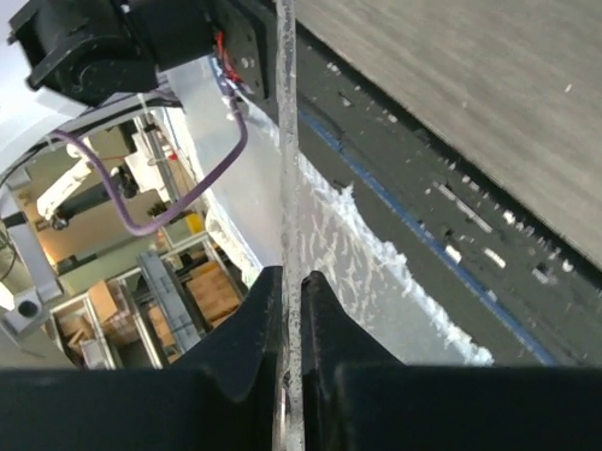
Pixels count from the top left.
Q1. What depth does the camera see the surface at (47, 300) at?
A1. About 0.769 m

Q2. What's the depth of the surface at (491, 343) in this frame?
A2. About 0.277 m

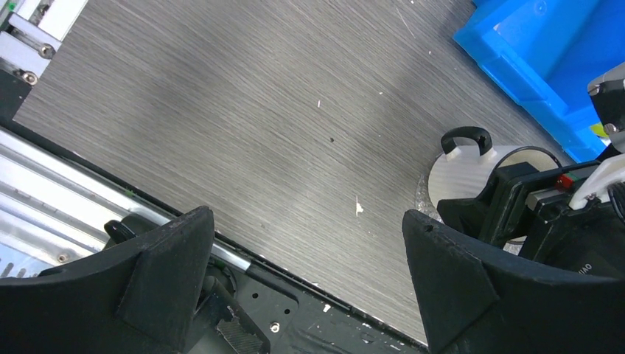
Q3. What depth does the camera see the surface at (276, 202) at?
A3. About 0.337 m

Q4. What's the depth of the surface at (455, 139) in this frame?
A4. About 0.361 m

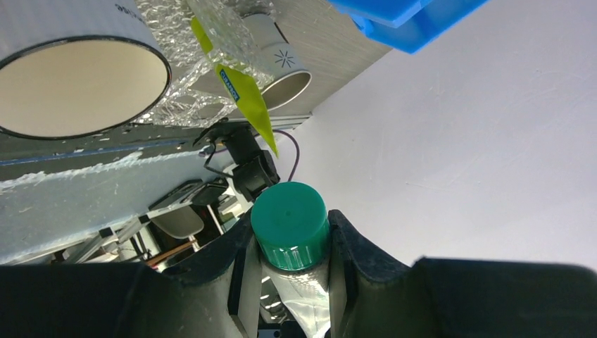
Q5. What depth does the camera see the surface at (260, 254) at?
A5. About 0.116 m

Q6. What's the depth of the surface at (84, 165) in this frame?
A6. About 0.434 m

